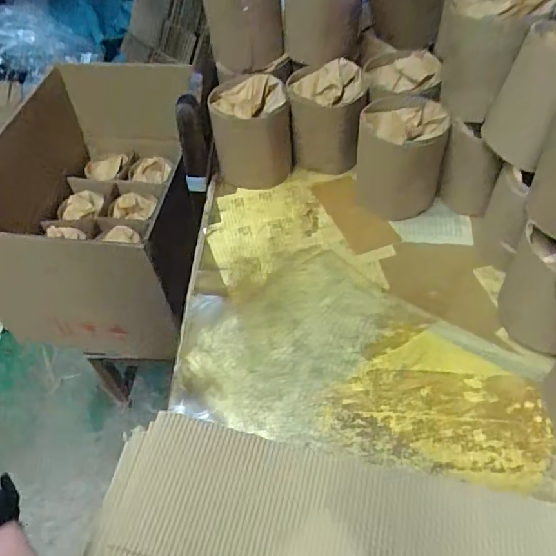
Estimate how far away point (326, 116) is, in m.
0.65
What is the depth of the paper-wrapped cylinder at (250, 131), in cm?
69.5
